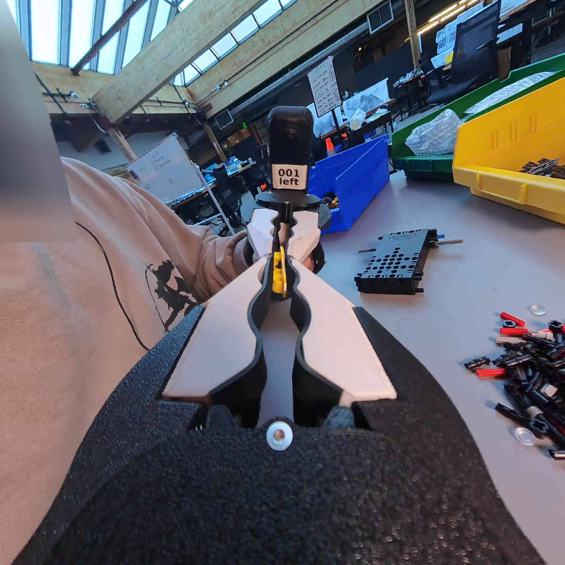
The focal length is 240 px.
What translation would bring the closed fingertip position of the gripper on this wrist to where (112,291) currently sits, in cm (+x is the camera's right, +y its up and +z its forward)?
(-17.5, -2.4, 9.1)

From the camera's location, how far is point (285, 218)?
26.1 centimetres

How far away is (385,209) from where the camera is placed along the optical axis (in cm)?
47.8

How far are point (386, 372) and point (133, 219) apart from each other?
0.370 meters

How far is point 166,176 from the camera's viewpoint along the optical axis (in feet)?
9.761

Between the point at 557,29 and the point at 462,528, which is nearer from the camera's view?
the point at 462,528

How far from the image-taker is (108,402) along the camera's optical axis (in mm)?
62

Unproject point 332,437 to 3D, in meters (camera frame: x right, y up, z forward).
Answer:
(0.011, -0.034, 0.051)

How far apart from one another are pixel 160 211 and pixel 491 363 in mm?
459

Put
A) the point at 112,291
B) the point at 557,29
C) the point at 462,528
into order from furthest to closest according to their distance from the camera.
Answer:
the point at 557,29
the point at 112,291
the point at 462,528

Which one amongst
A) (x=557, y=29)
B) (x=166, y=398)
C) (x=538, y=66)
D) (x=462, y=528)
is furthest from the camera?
(x=557, y=29)

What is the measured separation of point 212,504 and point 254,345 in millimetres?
40

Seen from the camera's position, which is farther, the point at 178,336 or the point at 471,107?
the point at 471,107

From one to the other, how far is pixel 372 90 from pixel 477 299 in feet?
9.436

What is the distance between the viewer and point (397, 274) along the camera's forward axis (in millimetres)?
261

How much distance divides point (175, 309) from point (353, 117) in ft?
8.603

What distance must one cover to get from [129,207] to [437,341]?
403 millimetres

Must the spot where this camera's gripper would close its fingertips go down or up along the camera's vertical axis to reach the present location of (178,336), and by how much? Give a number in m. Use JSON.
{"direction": "down", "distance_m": 0.033}

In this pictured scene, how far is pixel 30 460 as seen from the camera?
148 millimetres

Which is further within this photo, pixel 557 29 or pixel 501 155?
pixel 557 29

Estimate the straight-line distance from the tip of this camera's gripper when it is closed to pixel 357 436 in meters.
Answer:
0.113

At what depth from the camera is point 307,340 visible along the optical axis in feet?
0.262

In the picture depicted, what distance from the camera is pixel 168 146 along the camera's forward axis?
2776mm

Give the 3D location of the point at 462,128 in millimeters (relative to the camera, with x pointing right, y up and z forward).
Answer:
(258, 221, 340)

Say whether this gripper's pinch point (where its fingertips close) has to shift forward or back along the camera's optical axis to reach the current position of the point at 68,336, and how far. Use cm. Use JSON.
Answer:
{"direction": "forward", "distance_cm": 3.9}

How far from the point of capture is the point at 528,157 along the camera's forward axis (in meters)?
0.349

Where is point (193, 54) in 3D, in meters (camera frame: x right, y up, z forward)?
(-1.526, 3.912, 4.064)
